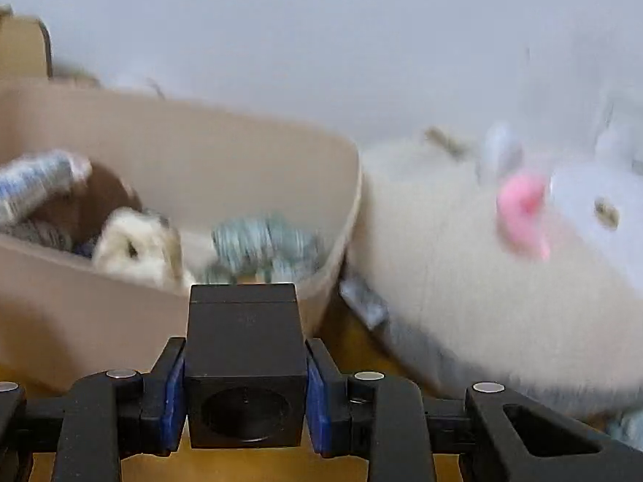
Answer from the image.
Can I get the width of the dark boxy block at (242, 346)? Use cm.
About 2.7 cm.
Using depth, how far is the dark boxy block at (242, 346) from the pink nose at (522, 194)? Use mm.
About 190 mm.
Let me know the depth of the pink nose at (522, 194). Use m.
About 0.248 m.
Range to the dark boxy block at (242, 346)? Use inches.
About 4.9 in.
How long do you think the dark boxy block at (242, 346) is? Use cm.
About 4.2 cm.
